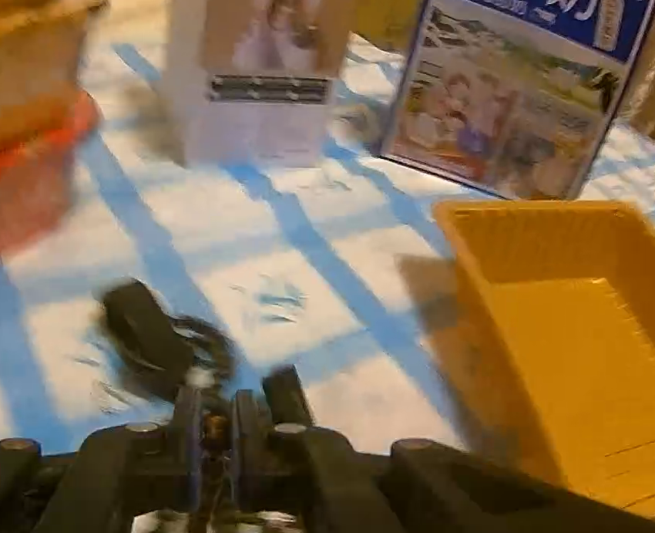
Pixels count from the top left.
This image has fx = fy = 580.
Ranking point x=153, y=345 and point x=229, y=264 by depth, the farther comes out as point x=229, y=264.
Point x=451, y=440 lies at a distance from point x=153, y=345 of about 18.5 cm.
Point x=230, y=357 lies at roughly 33.7 cm from the camera.
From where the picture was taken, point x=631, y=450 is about 34.0 cm away.
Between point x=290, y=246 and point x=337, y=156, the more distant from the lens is point x=337, y=156.
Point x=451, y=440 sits 33.2 cm from the camera.
